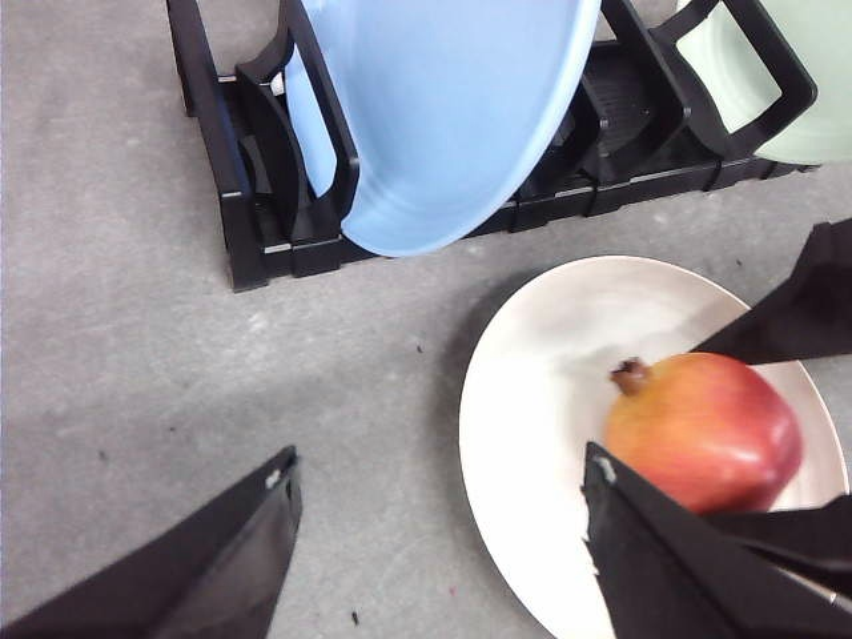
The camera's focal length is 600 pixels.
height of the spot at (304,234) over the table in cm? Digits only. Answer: 2.6
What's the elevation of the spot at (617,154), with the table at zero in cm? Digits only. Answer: 2.8
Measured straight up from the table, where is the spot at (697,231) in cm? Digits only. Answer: 0.0
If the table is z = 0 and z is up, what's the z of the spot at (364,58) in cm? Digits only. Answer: 5.0
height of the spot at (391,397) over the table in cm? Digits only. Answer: 0.0
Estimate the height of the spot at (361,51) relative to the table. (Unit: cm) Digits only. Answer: 5.0
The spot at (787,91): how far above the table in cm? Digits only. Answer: 6.9
